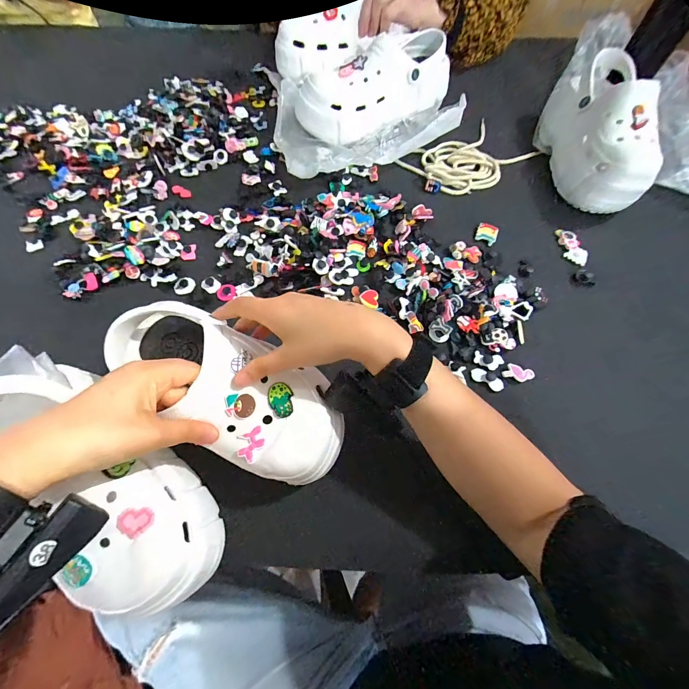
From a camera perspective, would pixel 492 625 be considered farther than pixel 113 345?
Yes

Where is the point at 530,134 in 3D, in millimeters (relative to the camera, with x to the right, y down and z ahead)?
(332, -375, 569)

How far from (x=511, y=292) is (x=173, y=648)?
63.6 cm

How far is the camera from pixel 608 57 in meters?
0.466

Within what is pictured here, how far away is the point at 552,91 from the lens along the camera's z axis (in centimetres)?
60.4

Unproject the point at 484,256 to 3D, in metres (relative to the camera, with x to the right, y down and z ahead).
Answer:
(0.198, -0.125, 0.453)

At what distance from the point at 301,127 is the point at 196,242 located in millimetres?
280

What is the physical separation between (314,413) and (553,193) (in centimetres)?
50.0

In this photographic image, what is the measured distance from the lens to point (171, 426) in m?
0.242

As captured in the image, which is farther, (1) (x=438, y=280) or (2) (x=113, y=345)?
(1) (x=438, y=280)

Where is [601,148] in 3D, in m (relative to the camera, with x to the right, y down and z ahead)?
(0.352, -0.269, 0.438)

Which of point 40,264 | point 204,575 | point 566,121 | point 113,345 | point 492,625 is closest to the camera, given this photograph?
point 204,575

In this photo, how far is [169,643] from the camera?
0.418m

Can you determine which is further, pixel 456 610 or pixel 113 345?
pixel 456 610

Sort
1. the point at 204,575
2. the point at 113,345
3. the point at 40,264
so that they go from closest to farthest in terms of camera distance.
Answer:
1. the point at 204,575
2. the point at 113,345
3. the point at 40,264

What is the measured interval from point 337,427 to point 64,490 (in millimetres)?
203

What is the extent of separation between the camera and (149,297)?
1.402 feet

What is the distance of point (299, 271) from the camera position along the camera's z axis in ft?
1.396

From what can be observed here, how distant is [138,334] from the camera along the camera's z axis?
0.338 m

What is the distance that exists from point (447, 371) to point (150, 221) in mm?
467

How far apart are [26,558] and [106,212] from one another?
0.458m

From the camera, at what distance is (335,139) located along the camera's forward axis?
527 mm

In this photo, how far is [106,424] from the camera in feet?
0.689
